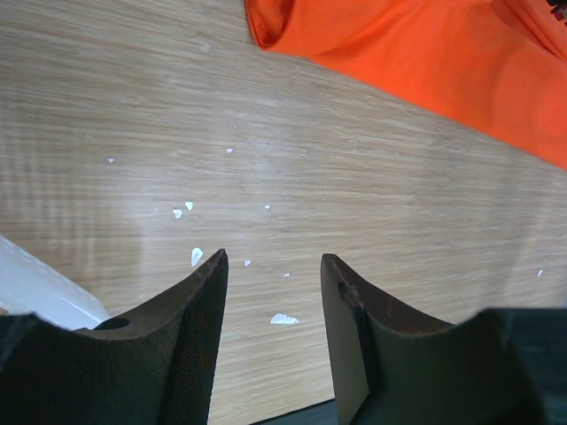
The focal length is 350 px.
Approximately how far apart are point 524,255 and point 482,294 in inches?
3.73

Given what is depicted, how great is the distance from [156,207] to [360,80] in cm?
19.0

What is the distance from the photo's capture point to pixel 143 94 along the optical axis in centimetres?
22.2

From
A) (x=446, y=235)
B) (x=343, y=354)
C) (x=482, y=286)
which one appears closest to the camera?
(x=343, y=354)

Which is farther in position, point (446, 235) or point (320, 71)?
point (446, 235)

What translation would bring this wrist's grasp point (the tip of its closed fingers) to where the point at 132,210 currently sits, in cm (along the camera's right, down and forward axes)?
(-10.5, -2.1, 9.7)

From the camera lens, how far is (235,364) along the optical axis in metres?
0.348

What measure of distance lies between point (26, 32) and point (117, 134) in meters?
0.068

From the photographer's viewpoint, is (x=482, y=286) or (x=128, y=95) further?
(x=482, y=286)

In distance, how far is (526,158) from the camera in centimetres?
44.2

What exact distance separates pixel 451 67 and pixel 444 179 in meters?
0.119

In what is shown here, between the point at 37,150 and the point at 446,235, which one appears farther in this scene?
the point at 446,235

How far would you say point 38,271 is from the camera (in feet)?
0.472

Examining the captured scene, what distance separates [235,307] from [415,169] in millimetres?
227

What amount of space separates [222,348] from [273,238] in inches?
4.72

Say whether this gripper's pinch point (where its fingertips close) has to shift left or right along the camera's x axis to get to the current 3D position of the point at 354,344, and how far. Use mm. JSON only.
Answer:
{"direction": "right", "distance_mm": 20}

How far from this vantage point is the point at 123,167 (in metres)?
0.233

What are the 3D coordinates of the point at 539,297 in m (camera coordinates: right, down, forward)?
(0.467, 0.153, 0.628)

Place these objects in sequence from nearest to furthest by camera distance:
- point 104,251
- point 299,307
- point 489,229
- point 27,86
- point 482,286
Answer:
1. point 27,86
2. point 104,251
3. point 299,307
4. point 489,229
5. point 482,286

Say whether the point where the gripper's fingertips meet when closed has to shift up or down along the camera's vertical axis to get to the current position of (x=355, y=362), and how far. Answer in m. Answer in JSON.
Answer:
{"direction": "down", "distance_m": 0.017}

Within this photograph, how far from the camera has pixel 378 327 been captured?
67 mm

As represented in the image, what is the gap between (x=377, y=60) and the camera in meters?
0.277

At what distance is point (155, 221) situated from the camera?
25.7cm

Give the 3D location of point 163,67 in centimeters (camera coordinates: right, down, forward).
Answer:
(-7.7, -9.4, 22.1)

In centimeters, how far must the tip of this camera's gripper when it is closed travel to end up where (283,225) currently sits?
16.1

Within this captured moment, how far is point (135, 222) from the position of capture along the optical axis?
0.251m

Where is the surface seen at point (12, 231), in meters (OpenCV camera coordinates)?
(-0.172, 0.011, 0.218)
